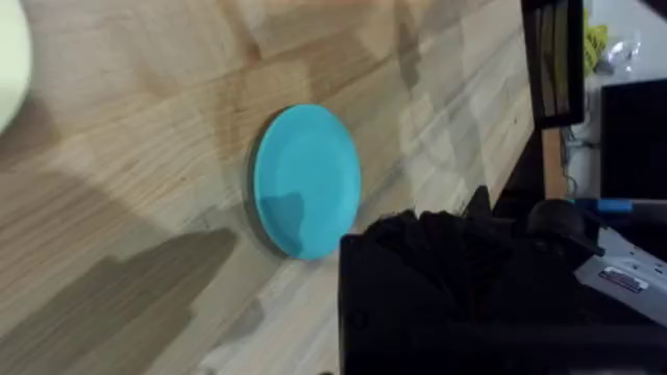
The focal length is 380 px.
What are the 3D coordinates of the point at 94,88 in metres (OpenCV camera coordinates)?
(-0.110, -0.048, 0.177)

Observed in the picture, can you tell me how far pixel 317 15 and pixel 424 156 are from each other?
0.212 meters

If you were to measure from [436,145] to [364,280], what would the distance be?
35.8 cm

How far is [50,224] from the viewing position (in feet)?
0.535

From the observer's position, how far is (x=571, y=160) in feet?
7.063

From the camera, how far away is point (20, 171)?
155mm

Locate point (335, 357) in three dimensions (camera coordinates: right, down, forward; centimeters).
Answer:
(0.4, 14.0, 31.8)

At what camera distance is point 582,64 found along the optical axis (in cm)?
108.9

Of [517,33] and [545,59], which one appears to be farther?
[545,59]

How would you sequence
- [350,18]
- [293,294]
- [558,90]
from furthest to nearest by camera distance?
[558,90]
[350,18]
[293,294]

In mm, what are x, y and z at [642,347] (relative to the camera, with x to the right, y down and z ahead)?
(83, 42, 101)

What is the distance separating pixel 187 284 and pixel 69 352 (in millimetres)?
60

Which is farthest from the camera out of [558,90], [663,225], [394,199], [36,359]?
[663,225]

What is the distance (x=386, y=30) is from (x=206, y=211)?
0.864 feet

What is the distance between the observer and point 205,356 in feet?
0.730

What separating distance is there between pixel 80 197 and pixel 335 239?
180 millimetres

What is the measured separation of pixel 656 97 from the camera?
179.7 cm

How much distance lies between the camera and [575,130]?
2081 mm

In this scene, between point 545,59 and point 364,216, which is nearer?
point 364,216

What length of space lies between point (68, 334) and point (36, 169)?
0.074 meters

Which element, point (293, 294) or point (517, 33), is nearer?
point (293, 294)

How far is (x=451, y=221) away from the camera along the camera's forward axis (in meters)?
0.176

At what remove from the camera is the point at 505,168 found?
70.2cm
